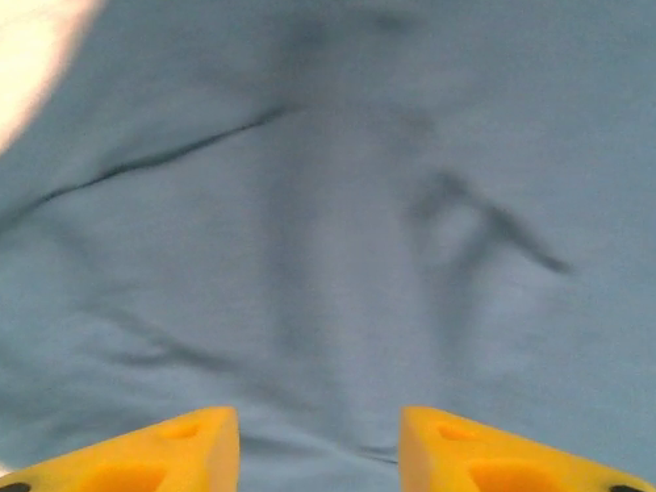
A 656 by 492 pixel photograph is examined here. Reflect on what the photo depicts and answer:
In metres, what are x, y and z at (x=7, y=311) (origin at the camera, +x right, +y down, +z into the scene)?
(-0.125, 0.025, 0.195)

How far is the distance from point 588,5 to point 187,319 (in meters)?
0.197

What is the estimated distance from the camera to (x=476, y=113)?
201mm

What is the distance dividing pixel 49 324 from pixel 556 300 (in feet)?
0.688

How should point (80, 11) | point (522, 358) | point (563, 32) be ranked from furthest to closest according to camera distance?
point (522, 358), point (563, 32), point (80, 11)

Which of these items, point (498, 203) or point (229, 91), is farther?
point (498, 203)

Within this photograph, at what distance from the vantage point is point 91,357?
0.668 feet

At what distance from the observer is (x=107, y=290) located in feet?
0.651

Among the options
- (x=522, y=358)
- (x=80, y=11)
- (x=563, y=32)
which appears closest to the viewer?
(x=80, y=11)

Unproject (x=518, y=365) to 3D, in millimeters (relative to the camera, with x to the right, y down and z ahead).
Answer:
(84, 52, 229)

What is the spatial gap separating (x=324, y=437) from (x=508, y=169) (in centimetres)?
13.7

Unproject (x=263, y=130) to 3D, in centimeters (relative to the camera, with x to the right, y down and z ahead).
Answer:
(-2.4, -4.3, 19.2)

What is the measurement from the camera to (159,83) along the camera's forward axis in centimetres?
18.4

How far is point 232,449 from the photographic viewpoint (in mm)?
89

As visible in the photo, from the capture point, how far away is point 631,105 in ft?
0.685

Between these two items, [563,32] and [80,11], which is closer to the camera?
[80,11]

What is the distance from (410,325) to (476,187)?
0.206 ft

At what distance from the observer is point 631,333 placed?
0.765ft

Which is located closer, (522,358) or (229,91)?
(229,91)

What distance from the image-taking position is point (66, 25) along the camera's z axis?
0.175 meters

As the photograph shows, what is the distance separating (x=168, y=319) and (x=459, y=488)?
16.2cm

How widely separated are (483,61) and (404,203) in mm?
61

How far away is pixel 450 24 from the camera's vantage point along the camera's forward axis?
0.631ft
